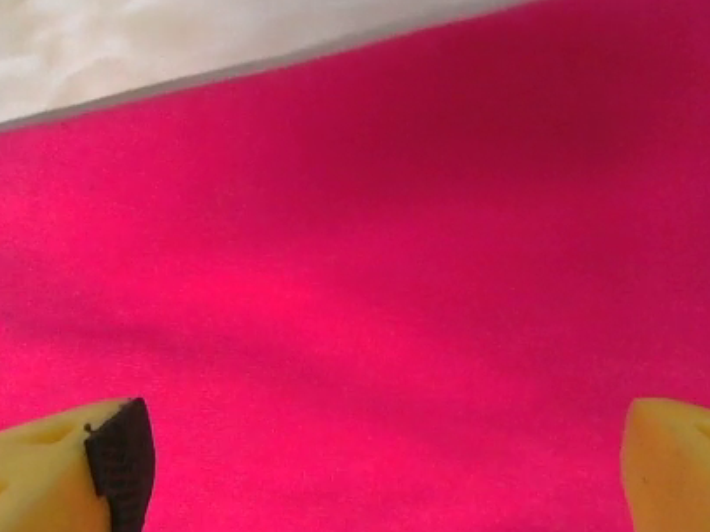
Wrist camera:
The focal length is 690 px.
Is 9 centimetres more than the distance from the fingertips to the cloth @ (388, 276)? yes
